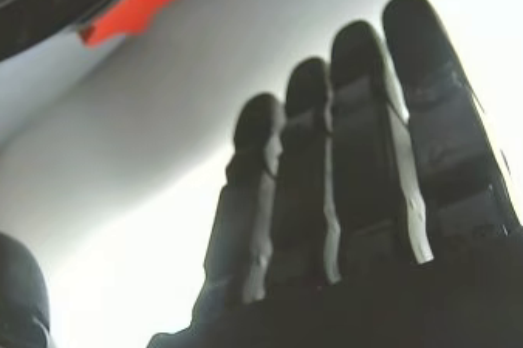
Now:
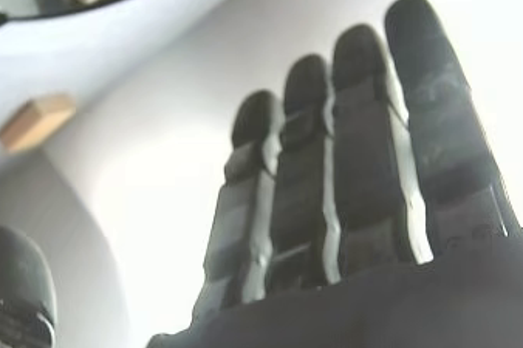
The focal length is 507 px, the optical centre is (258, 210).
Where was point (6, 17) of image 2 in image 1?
out of view
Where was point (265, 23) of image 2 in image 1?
[152, 73]
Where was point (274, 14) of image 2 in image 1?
[160, 65]
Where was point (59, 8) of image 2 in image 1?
out of view
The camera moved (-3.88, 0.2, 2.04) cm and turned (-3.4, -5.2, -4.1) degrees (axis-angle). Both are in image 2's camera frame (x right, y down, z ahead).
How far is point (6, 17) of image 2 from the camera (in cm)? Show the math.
In image 1: out of view, so can't triangulate
Estimated depth ≈ 18.2 cm
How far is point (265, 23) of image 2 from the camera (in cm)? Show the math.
In image 1: (152, 73)
Lens distortion: small
Corrected for the turn = (152, 73) rotated by (3.4, 5.2, 4.1) degrees = (209, 37)
Shift in x = 209 - 265 = -56 px
Pixels from centre = 209 - 258 = -49 px
Depth = (focal length · move right - pixels from centre · move ahead) / shift = (507 · (-3.88) - (-49) · 2.04) / (-56) = (-1967.16 - (-99.96)) / (-56) = -1867.2 / (-56) = 33.3 cm
